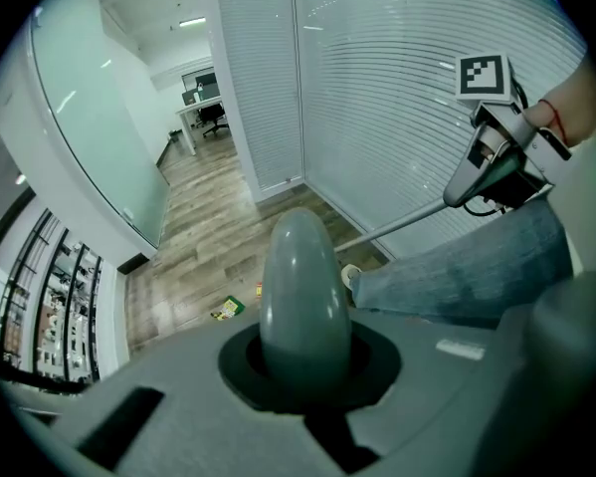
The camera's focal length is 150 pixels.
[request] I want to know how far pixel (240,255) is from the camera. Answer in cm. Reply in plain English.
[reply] The estimated depth of pixel (240,255) from the camera is 86.1 cm.
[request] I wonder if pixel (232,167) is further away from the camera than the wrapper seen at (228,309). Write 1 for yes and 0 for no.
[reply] 1
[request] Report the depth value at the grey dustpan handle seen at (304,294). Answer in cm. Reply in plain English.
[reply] From the lens, the grey dustpan handle seen at (304,294) is about 7.0 cm away.
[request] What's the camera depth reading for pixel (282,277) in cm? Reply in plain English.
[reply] The z-distance from the camera to pixel (282,277) is 7.6 cm.
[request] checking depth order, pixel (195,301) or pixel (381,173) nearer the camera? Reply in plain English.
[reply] Of pixel (195,301) and pixel (381,173), the camera is closer to pixel (381,173).
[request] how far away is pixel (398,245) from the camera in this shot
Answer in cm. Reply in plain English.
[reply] The camera is separated from pixel (398,245) by 72.0 cm.
